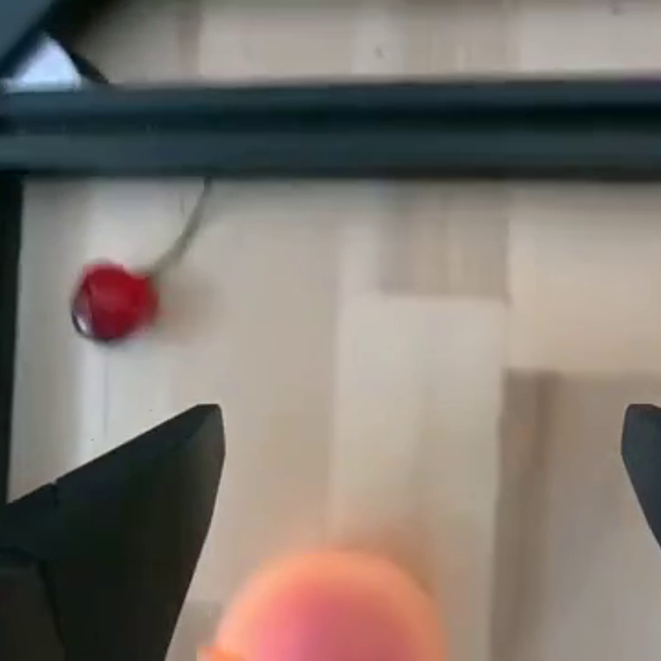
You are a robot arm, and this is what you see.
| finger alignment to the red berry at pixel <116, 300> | Left: 7.9 cm, up: 0.9 cm |
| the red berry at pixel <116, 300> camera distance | 15.2 cm |
